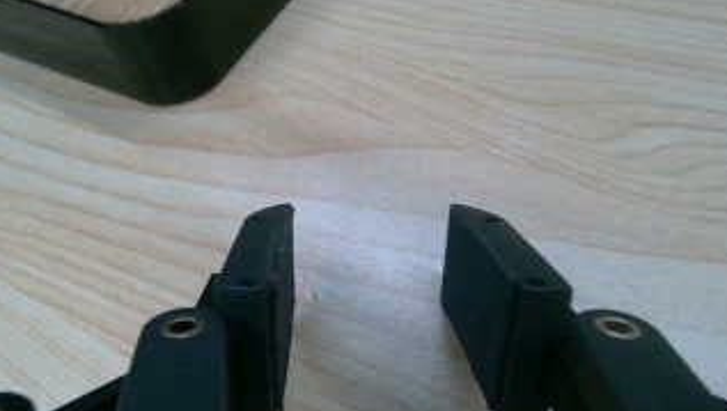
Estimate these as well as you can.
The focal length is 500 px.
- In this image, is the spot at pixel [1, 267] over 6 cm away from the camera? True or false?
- True
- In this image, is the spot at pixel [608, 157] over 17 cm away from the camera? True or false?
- False
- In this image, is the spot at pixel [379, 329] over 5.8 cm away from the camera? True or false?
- True
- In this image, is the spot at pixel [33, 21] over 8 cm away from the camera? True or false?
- True
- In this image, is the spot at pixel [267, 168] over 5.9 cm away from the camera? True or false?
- True
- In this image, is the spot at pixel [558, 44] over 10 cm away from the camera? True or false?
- True
